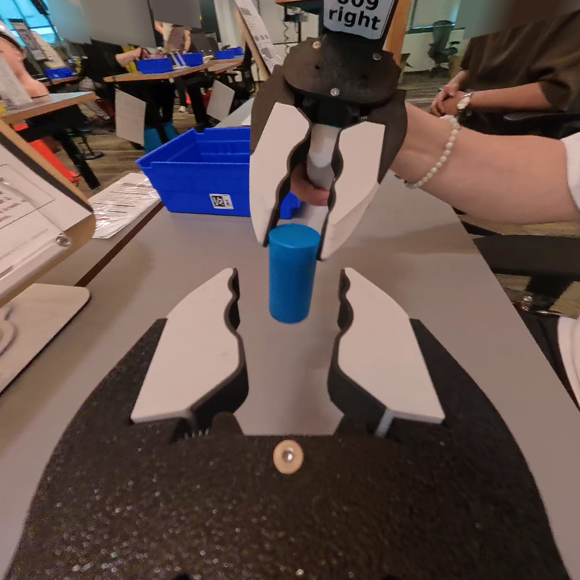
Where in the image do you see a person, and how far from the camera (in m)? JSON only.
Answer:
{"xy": [517, 62], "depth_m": 0.802}

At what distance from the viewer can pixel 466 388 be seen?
66 mm

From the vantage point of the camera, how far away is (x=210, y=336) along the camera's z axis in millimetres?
82

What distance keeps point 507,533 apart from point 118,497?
0.225ft

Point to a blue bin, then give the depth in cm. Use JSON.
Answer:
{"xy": [194, 175], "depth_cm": 42.4}

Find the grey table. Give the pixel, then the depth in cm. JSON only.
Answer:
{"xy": [188, 251], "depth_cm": 41.2}

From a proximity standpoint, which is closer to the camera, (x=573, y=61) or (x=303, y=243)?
(x=303, y=243)

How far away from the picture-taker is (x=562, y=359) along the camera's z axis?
296mm

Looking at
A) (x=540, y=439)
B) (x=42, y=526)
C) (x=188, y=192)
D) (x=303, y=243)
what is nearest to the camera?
(x=42, y=526)

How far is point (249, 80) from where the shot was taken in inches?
146.88

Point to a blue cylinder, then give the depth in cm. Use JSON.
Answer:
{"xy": [290, 282], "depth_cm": 14.4}

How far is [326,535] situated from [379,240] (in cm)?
40.2

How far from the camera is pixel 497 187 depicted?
26.5 centimetres

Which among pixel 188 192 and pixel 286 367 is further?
pixel 188 192

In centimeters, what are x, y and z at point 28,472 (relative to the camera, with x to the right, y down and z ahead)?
(-22.2, 15.6, 20.7)

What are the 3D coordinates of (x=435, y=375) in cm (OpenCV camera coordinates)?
(4.2, 2.4, 7.0)

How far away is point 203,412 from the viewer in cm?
6.4

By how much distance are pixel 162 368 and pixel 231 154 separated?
0.623 metres

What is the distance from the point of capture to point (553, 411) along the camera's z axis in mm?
211

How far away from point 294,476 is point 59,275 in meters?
0.508

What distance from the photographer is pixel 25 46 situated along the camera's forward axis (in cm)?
239.9
